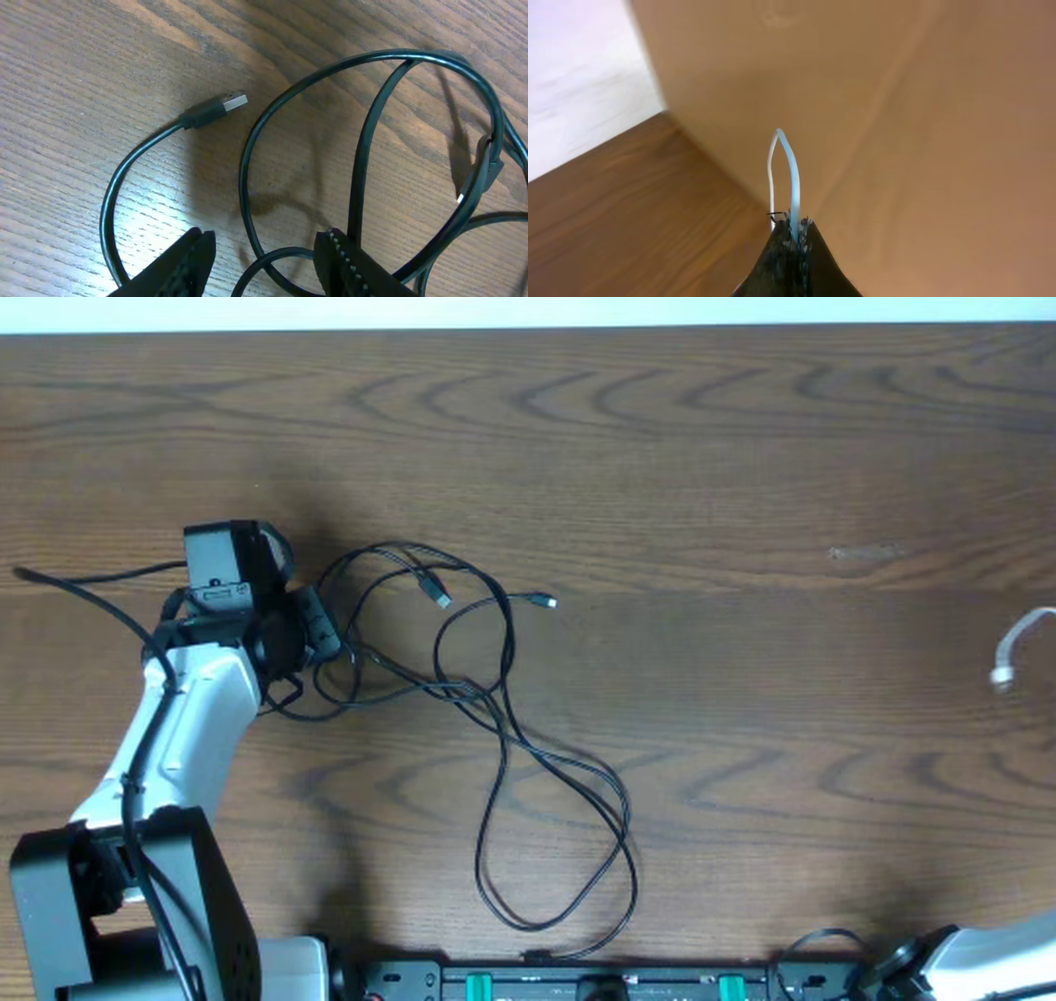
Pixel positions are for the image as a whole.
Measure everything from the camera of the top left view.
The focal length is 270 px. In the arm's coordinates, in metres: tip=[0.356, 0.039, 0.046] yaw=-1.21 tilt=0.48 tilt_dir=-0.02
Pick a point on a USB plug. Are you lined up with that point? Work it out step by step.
USB plug: pixel (224, 105)
Spot straight below the gripper: (244, 207)
Gap right in the picture ≈ -0.012 m
Gap up in the picture ≈ 0.056 m
Picture right, in the arm's axes = (cos(yaw), sin(yaw)) = (cos(-1.21), sin(-1.21)) = (0.353, -0.936)
Picture up, in the arm's axes = (-sin(yaw), cos(yaw)) = (0.936, 0.353)
Move = gap right × picture right + gap up × picture up = -0.012 × (0.353, -0.936) + 0.056 × (0.936, 0.353) = (0.048, 0.031) m
Target = tip + move = (0.356, 0.039) + (0.048, 0.031) = (0.404, 0.070) m
Distance to move = √(0.048² + 0.031²) = 0.057 m
Lined up (within 0.02 m)? 0.057 ≥ 0.02, so no
